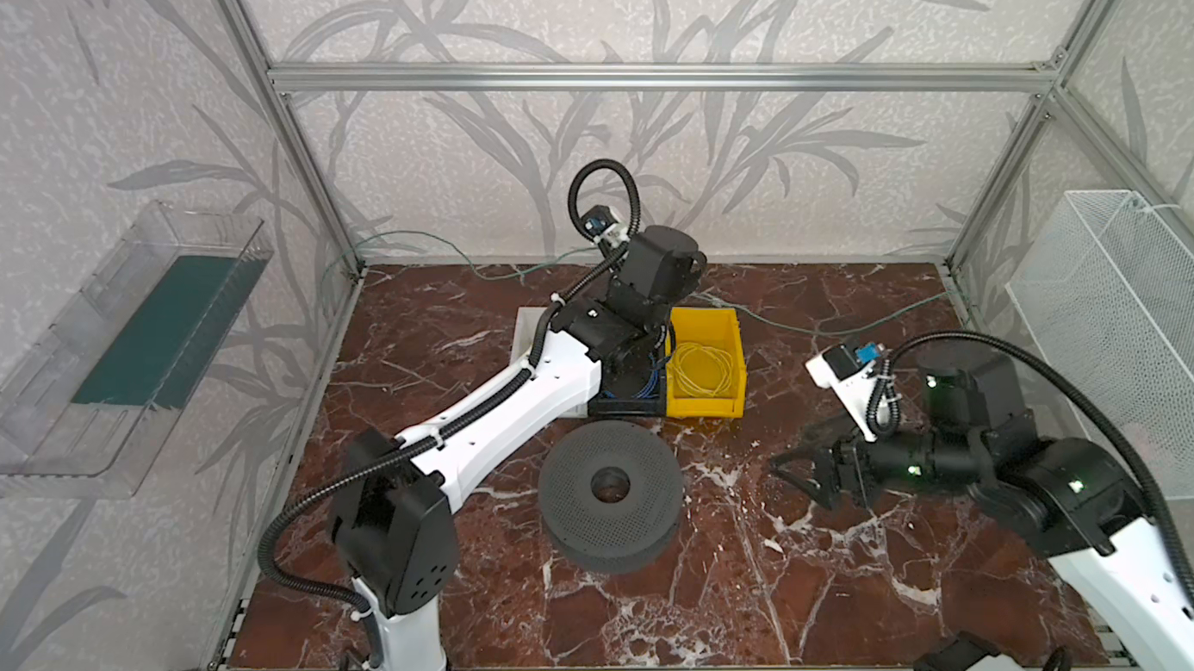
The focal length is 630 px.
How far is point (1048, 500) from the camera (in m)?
0.45
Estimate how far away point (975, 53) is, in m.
0.97
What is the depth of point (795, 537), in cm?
89.5
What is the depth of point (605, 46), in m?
0.95
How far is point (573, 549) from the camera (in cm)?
82.1
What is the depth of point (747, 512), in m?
0.92
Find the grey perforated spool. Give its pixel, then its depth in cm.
(611, 493), 93.1 cm
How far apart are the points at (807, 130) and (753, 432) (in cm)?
51.3
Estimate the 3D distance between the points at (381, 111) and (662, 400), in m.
0.65
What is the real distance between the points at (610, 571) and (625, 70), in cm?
73.1
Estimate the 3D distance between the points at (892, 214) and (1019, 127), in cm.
24.9
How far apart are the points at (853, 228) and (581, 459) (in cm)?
71.3
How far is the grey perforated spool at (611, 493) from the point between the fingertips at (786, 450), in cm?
34.7
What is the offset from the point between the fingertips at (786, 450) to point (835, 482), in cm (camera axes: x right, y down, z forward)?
2.1, 1.0, -9.5
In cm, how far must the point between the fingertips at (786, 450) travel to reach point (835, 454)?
10.4
